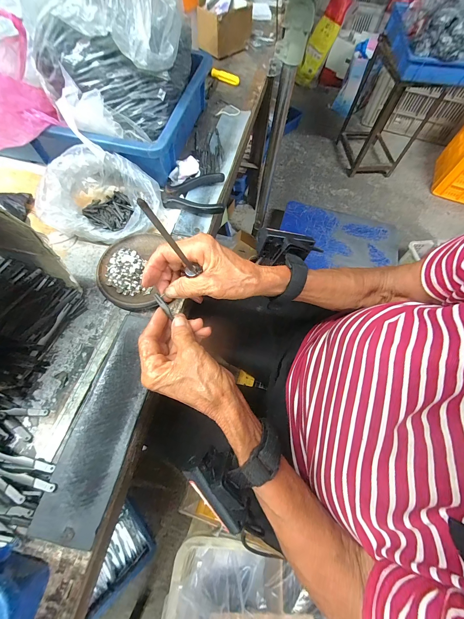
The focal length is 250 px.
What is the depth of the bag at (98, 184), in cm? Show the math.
Edge pixels: (34, 200), (161, 201)
Actual size ≈ 17.5 cm
Size in the image = sqrt((161 - 34)^2 + (201 - 200)^2) = 127 px
Depth = focal length * actual size / size in the image = 250 * 17.5 / 127 = 34.4 cm
